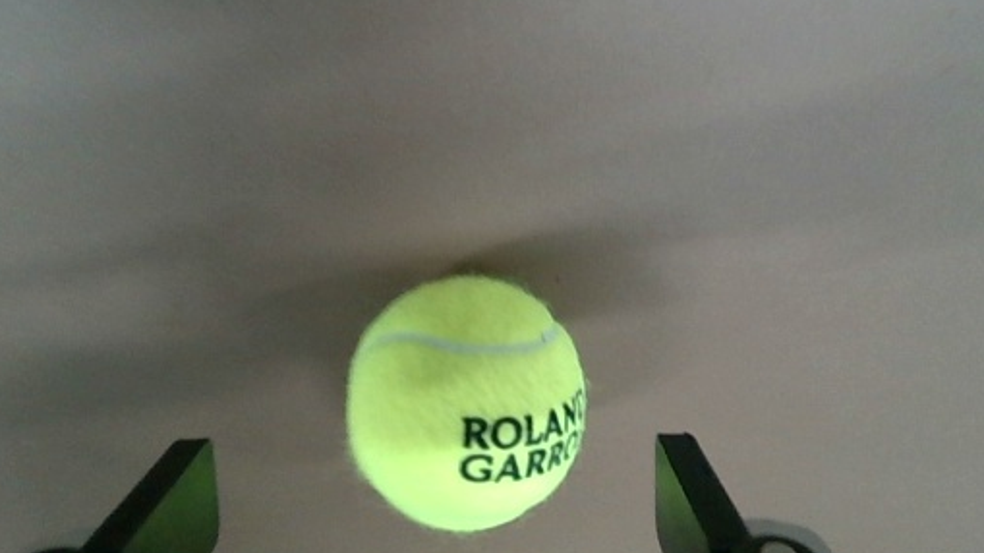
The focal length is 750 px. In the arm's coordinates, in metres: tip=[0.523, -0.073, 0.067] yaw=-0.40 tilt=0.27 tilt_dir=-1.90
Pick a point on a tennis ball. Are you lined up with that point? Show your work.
Tennis ball: pixel (466, 379)
Where the gripper would land: (438, 392)
Error right in the picture ≈ 0.007 m
Error up in the picture ≈ 0.002 m
Picture right, in the arm's axes = (cos(yaw), sin(yaw)) = (cos(-0.40), sin(-0.40)) = (0.921, -0.389)
Picture up, in the arm's axes = (-sin(yaw), cos(yaw)) = (0.389, 0.921)
Move = error right * picture right + error up * picture up = 0.007 * (0.921, -0.389) + 0.002 * (0.389, 0.921) = (0.007, -0.001) m
Target = tip + move = (0.523, -0.073) + (0.007, -0.001) = (0.530, -0.074) m
Distance to move = sqrt(0.007^2 + (-0.001)^2) = 0.007 m
Lined up (within 0.02 m)? 0.007 < 0.02, so yes
